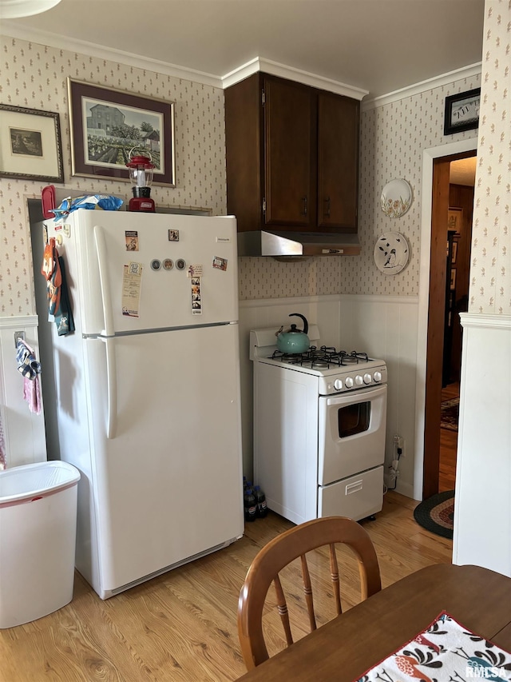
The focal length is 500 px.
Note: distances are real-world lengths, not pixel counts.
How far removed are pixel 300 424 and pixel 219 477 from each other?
1.79ft

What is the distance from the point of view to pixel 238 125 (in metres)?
2.83

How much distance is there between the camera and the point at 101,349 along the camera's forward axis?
2.09 metres

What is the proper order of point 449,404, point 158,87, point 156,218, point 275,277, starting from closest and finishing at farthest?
point 156,218
point 158,87
point 275,277
point 449,404

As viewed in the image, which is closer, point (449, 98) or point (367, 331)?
point (449, 98)

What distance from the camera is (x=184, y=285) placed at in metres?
2.30

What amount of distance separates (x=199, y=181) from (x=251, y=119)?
446 mm

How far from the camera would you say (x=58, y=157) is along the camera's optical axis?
2393mm

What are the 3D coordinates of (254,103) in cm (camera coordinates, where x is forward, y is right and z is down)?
(269, -1, -127)

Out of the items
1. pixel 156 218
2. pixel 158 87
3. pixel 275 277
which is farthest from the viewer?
pixel 275 277

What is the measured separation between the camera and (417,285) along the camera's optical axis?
310cm

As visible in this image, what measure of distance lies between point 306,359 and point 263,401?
0.37m

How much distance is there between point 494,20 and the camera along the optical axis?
1843 mm

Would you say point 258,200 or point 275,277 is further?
point 275,277

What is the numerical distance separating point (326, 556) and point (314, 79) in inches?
103

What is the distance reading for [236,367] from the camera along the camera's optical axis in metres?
2.56

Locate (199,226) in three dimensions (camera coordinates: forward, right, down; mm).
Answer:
(2332, -261, -529)

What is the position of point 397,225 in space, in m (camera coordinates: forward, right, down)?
(3.19, 0.90, -0.73)

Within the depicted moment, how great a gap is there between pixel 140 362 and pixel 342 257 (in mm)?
1931

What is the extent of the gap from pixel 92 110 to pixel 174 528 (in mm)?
2059

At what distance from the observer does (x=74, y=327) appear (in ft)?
7.13

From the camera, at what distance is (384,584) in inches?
91.9

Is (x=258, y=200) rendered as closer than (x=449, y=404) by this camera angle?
Yes
